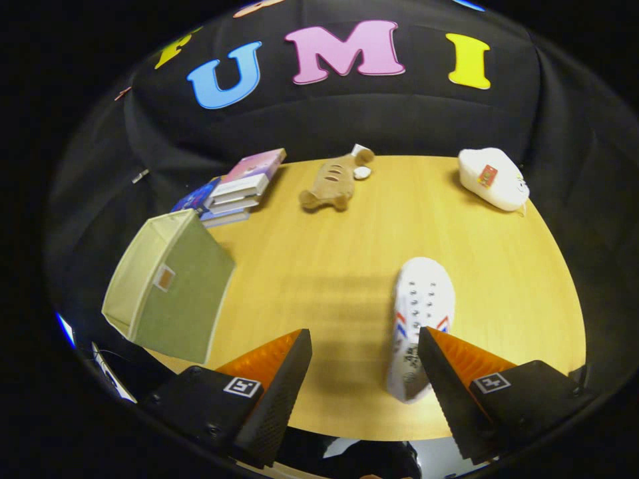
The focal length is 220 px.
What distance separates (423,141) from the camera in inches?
25.01

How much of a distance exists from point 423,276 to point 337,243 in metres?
0.196

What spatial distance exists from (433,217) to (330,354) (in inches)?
13.98

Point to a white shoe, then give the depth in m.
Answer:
(419,319), 0.218 m

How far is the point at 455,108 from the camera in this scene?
1.632 feet

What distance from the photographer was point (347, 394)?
21.2 cm

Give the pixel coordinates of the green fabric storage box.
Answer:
[167,289]

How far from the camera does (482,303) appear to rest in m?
0.242

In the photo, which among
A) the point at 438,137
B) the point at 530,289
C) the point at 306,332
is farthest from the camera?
the point at 438,137

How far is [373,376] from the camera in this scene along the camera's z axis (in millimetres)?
223

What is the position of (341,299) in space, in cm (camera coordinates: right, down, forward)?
(3.2, 10.6, 32.7)

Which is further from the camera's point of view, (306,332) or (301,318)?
(301,318)

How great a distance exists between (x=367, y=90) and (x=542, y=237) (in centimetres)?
69.2

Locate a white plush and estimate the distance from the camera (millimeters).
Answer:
(493,178), 309 millimeters

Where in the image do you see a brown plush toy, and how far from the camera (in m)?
[332, 183], 0.481 m

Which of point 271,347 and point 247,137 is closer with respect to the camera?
point 271,347

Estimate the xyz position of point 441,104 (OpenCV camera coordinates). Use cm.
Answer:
(36.5, -53.0, 50.4)

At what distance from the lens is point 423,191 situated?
48.3 cm

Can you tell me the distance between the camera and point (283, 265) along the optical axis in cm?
41.6

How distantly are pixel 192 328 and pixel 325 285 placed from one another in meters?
0.258

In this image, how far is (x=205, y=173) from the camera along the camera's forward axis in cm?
94.2
